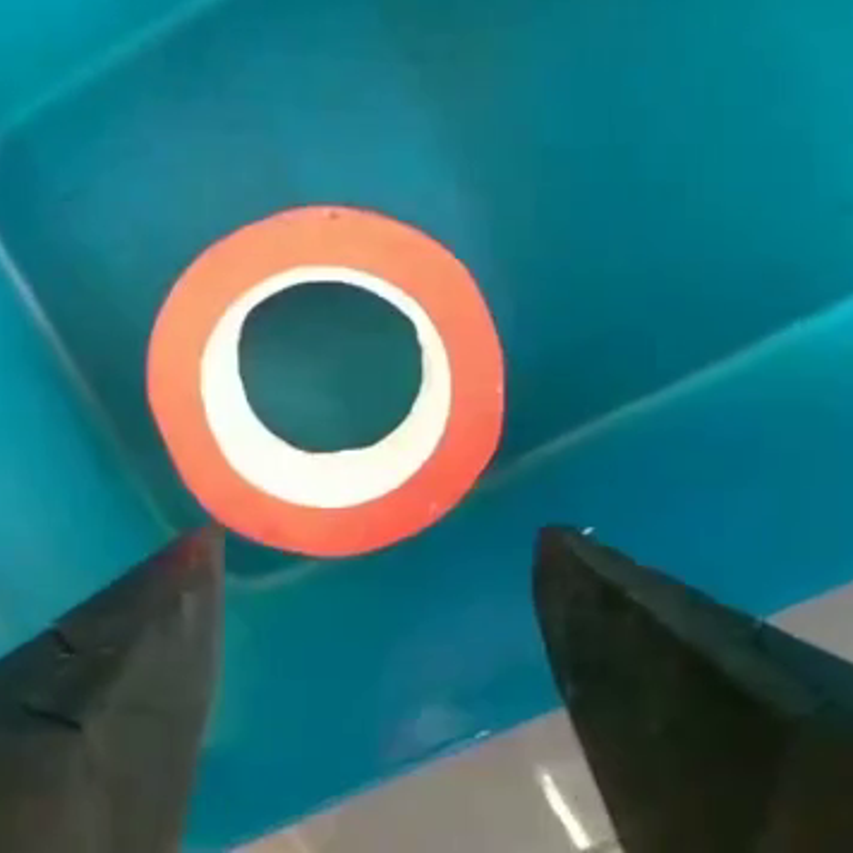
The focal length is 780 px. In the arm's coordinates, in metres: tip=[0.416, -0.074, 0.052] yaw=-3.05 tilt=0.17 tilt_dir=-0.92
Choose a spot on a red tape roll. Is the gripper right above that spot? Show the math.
Red tape roll: pixel (327, 384)
Where the gripper would land: (392, 484)
Error right in the image ≈ -0.014 m
Error up in the image ≈ 0.013 m
Image right, in the arm's axes = (cos(yaw), sin(yaw)) = (cos(-3.05), sin(-3.05)) = (-0.996, -0.091)
Image up, in the arm's axes = (-sin(yaw), cos(yaw)) = (0.091, -0.996)
Move = error right * image right + error up * image up = -0.014 * (-0.996, -0.091) + 0.013 * (0.091, -0.996) = (0.015, -0.012) m
Goal = tip + move = (0.416, -0.074) + (0.015, -0.012) = (0.431, -0.086) m
Distance to move = sqrt(0.015^2 + (-0.012)^2) = 0.019 m
Lined up (within 0.02 m)? 0.019 < 0.02, so yes
